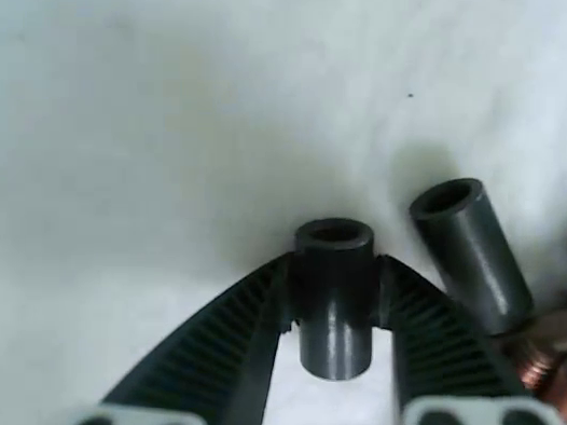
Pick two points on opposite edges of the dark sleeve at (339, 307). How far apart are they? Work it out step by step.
Real span: about 4.0 cm
Edge pixels: (339, 218), (339, 380)
Span in pixels = 380 - 218 = 162 px
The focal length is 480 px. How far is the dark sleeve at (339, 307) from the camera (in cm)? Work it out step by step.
Distance from the camera = focal length * real span / span in pixels = 480 * 4.0 / 162 = 11.9 cm
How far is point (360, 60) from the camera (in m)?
0.12
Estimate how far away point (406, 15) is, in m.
0.12
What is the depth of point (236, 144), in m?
0.12
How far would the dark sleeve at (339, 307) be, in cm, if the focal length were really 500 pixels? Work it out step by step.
Distance from the camera = focal length * real span / span in pixels = 500 * 4.0 / 162 = 12.3 cm
